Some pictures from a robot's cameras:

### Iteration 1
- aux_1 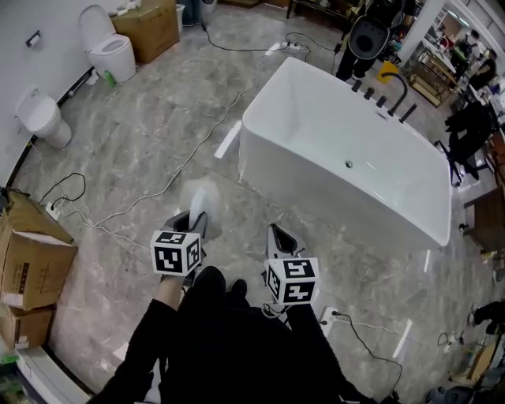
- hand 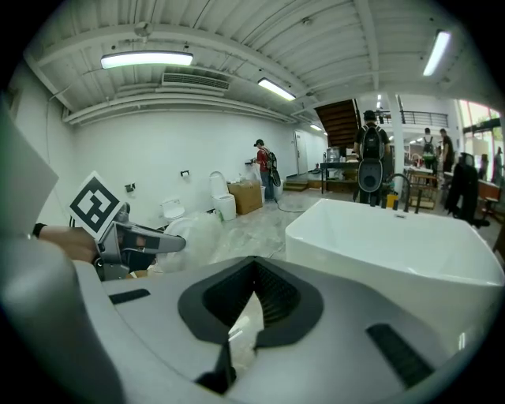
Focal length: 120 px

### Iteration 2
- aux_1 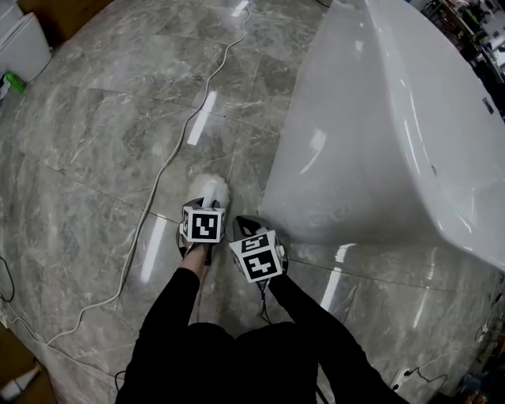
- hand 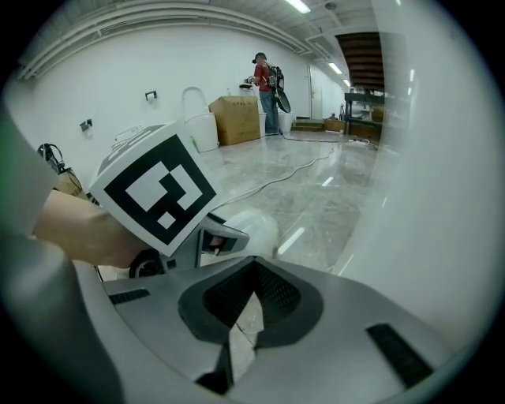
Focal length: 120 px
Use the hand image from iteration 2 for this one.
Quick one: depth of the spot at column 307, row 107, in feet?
From the lens, the spot at column 307, row 107 is about 10.6 ft away.
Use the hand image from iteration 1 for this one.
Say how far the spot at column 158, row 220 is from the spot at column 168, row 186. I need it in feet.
In the real scene, the spot at column 158, row 220 and the spot at column 168, row 186 are separated by 2.4 ft, point to point.
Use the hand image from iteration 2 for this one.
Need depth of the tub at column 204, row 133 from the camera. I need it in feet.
In camera coordinates, the tub at column 204, row 133 has a depth of 4.1 ft.
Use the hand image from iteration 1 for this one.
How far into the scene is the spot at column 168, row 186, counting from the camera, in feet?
The photo places the spot at column 168, row 186 at a depth of 6.9 ft.
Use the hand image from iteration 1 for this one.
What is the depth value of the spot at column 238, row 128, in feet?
By my estimate, the spot at column 238, row 128 is 9.6 ft from the camera.
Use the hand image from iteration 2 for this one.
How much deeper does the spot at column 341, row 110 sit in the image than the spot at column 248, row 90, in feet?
Taking the spot at column 248, row 90 as the reference, the spot at column 341, row 110 is farther away by 8.2 ft.
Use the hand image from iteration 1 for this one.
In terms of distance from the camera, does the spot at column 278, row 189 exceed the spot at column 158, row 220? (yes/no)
yes
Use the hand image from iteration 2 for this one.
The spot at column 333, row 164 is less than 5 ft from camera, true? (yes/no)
yes
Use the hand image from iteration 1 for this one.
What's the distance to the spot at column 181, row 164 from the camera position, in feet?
The photo places the spot at column 181, row 164 at a depth of 7.3 ft.
